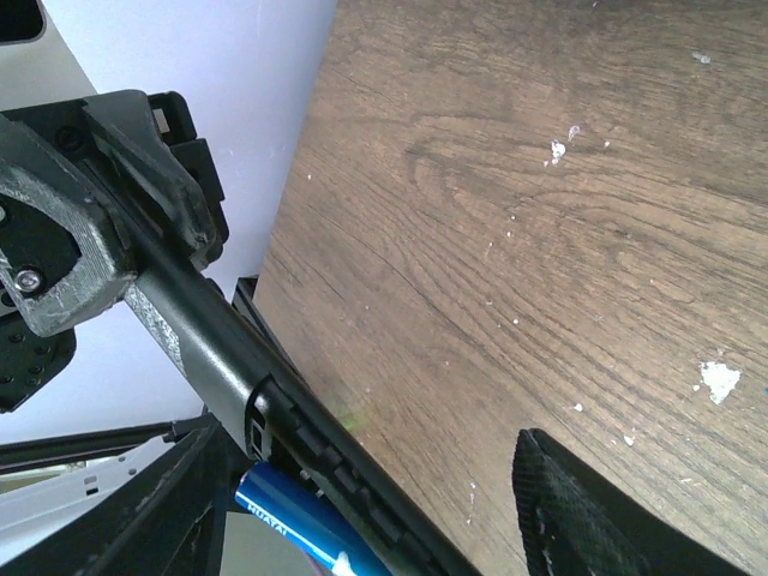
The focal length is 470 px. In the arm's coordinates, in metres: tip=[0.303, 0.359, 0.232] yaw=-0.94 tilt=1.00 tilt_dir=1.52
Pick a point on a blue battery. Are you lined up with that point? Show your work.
Blue battery: pixel (286, 509)
Going straight down, the gripper lands at: (720, 392)
Gap right in the image ≈ -0.017 m
Gap up in the image ≈ -0.012 m
Image right, in the arm's axes = (cos(yaw), sin(yaw)) = (cos(-0.94), sin(-0.94)) = (0.590, -0.808)
Image up, in the arm's axes = (-sin(yaw), cos(yaw)) = (0.808, 0.590)
Move = gap right * image right + gap up * image up = -0.017 * (0.590, -0.808) + (-0.012) * (0.808, 0.590) = (-0.020, 0.007) m
New position = tip + move = (0.303, 0.359) + (-0.020, 0.007) = (0.283, 0.366) m
Length of the move = sqrt((-0.020)^2 + 0.007^2) = 0.021 m
Lined up (within 0.02 m)? 0.021 >= 0.02, so no
